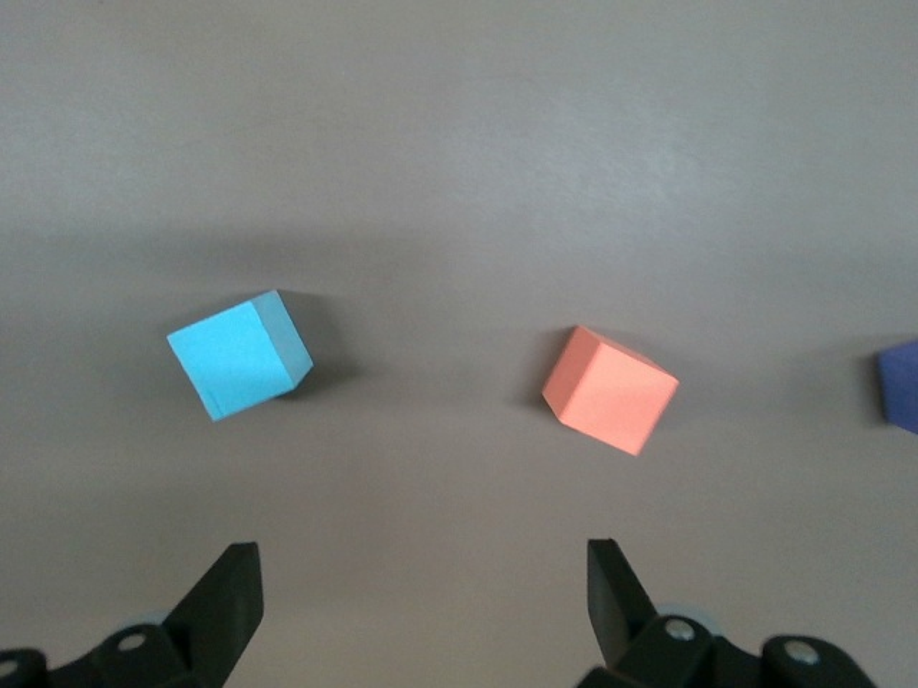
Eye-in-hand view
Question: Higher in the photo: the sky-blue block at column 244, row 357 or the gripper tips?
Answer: the sky-blue block at column 244, row 357

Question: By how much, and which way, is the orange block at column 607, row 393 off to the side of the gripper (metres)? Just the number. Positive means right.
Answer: +0.106

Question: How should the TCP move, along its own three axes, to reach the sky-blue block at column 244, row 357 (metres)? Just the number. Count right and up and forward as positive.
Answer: -0.121, +0.032, +0.181

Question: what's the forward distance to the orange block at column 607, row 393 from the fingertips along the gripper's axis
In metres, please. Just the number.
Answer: 0.197

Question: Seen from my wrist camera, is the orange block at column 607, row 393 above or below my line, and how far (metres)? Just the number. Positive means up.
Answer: +0.006

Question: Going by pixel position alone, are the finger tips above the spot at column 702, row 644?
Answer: yes

